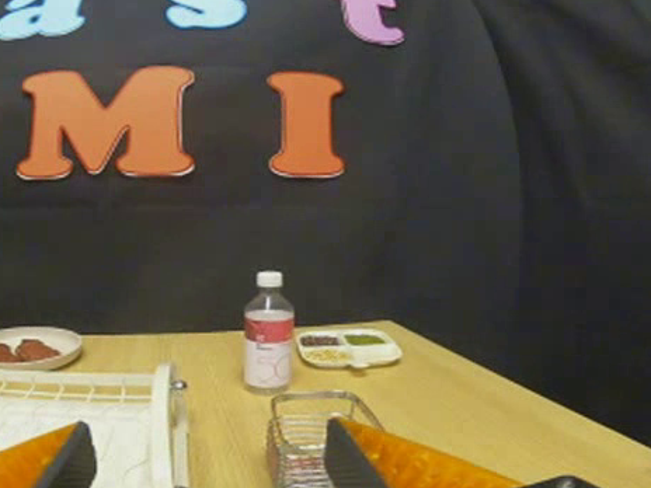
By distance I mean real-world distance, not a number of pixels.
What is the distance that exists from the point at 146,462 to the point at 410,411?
0.30 meters

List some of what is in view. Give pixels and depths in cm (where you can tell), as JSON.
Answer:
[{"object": "bottle", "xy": [270, 330], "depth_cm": 51.5}, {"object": "wire basket", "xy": [316, 442]}, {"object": "small tray", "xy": [350, 349], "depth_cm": 69.0}]

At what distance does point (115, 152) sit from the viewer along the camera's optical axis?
2.497ft

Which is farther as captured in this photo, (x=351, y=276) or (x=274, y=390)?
(x=351, y=276)

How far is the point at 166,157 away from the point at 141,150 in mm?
50

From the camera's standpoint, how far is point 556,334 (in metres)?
0.92

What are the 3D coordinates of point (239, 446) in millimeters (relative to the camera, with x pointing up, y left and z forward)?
(-227, 74, 403)

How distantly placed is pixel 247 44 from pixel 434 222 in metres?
0.56

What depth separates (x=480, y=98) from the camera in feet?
3.27

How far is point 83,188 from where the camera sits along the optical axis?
2.443 ft

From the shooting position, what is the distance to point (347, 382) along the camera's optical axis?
59.2 cm

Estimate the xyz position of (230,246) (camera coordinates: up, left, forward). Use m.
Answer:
(-0.004, 0.173, 0.832)

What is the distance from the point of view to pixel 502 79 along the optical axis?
1.02 metres

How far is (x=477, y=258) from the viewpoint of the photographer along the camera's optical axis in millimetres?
994

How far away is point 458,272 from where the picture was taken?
0.98m

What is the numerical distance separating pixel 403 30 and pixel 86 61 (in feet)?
2.26

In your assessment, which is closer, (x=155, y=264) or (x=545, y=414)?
(x=545, y=414)

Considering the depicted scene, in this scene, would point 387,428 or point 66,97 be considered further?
point 66,97
